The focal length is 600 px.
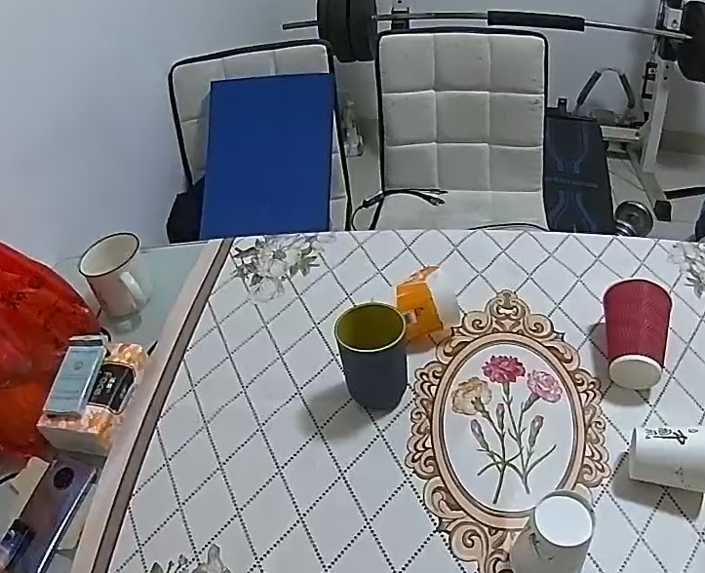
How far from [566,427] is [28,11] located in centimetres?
103.0

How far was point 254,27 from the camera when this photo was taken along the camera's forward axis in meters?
1.96

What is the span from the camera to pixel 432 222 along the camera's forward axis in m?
1.42

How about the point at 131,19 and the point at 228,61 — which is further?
the point at 228,61

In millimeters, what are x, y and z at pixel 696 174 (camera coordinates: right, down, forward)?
(1479, -573, 2319)

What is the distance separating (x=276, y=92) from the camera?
53.38 inches

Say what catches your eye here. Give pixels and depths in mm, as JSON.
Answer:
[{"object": "red paper cup", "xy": [635, 335], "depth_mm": 615}, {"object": "white mug", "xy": [113, 272], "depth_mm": 780}, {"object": "patterned tablecloth", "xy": [301, 550], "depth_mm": 537}, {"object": "white printed cup", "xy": [674, 457], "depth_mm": 501}]

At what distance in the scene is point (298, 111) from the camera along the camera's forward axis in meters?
1.35

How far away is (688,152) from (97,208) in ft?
8.20

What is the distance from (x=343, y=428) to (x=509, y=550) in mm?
225

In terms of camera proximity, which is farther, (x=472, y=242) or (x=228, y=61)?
(x=228, y=61)

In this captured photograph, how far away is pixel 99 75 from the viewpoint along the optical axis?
1.09 meters

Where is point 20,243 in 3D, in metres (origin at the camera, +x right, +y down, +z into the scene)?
(-0.544, -0.100, 0.886)

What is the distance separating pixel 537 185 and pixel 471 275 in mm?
769

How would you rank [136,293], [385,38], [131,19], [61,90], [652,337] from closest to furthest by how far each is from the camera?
[652,337] → [136,293] → [61,90] → [131,19] → [385,38]

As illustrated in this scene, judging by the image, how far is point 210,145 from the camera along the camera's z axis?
4.489 feet

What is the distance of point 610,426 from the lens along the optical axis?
0.60 metres

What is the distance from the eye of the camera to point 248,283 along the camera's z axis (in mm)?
847
